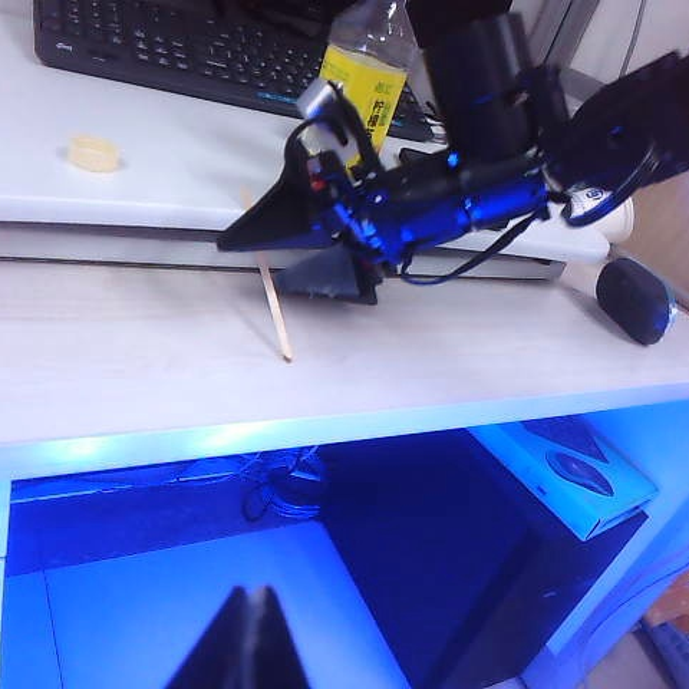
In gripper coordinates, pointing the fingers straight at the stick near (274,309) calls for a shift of 0.028 meters left and 0.125 meters down.
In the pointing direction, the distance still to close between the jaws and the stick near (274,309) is 0.360 meters.
